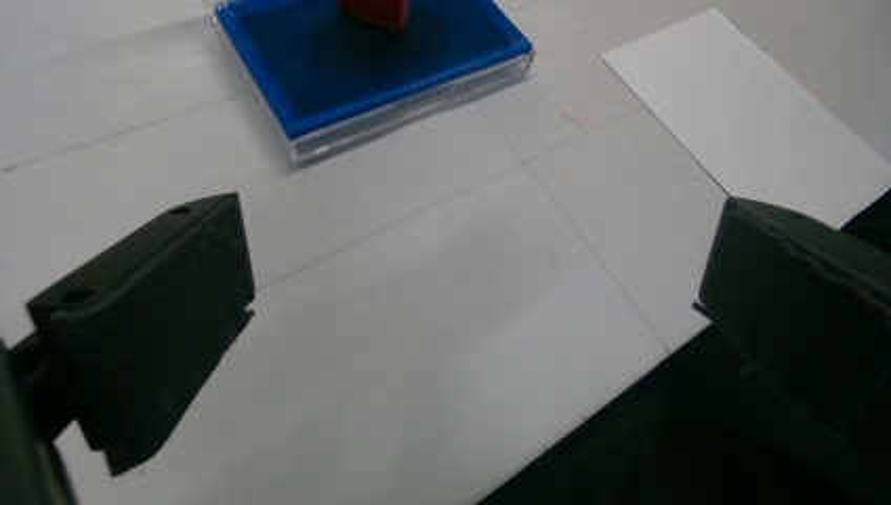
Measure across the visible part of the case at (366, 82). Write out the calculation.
Real size ≈ 13.3 cm
Endpoints: (249, 82), (517, 82)
Size in pixels = 517 − 249 = 268 px
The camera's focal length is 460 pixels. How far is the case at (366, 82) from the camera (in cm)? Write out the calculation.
Depth = focal length × real size ÷ size in pixels = 460 × 13.3 ÷ 268 = 22.8 cm
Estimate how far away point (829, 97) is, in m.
0.279
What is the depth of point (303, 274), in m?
0.180
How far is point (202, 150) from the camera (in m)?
0.196
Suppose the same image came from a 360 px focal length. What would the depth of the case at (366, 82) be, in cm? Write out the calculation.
Depth = focal length × real size ÷ size in pixels = 360 × 13.3 ÷ 268 = 17.9 cm
